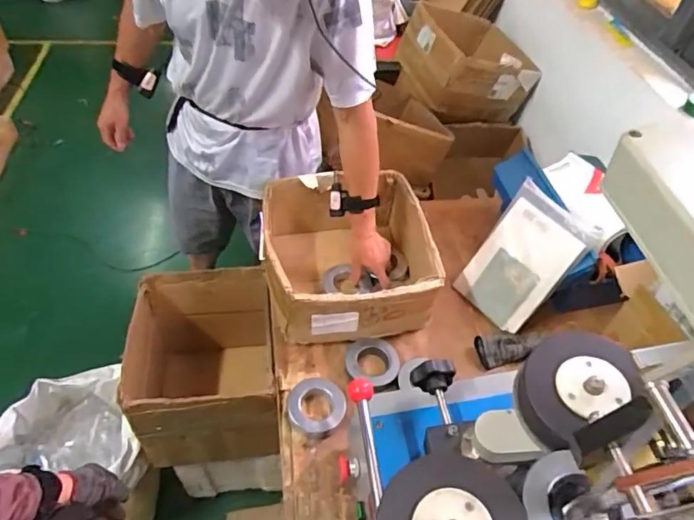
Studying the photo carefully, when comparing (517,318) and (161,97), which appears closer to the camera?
(517,318)

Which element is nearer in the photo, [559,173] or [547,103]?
[559,173]

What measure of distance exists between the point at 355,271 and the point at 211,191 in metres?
0.444

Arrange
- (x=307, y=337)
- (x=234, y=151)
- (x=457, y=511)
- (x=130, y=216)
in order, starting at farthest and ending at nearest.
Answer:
1. (x=130, y=216)
2. (x=234, y=151)
3. (x=307, y=337)
4. (x=457, y=511)

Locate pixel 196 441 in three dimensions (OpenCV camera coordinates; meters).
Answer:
(-0.320, 0.386, 1.053)

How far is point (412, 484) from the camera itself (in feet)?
1.501

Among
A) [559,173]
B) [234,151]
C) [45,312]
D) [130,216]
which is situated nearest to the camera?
[234,151]

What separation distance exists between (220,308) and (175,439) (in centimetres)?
31.2

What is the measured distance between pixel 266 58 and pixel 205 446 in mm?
811

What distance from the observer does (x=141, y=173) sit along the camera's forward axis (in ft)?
7.345

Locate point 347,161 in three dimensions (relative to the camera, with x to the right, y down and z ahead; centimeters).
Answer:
(0.0, -20.9, 104.2)

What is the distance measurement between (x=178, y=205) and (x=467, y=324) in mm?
808

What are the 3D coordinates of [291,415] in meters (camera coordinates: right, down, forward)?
(-0.102, 0.285, 0.907)

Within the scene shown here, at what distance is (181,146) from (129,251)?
1.032 m

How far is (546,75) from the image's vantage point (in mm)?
1468

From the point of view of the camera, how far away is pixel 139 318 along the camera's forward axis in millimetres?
1069

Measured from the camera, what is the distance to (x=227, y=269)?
1113mm

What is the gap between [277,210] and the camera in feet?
3.741

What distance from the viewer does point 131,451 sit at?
1.060m

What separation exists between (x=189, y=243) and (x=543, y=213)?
100.3 cm

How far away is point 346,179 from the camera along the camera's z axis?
1081 millimetres

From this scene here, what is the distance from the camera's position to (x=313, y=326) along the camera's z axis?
0.940m

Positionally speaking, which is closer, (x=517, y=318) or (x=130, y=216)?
(x=517, y=318)
